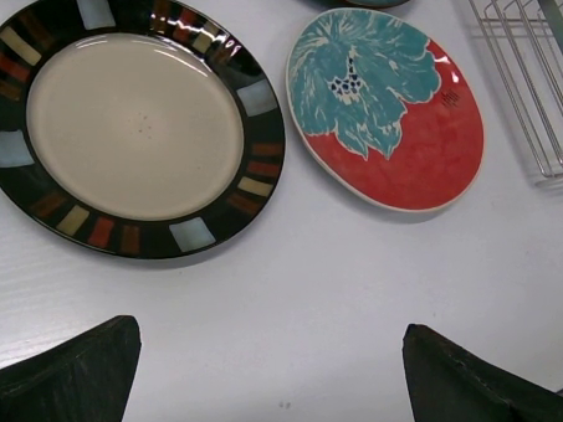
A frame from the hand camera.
Is the claim 'the plate located at (127,121) is not on the right side of the photo' correct?
Answer:
Yes
To fix the centring error on the plate located at (127,121), should the camera be rotated right or left?
Answer:
Left
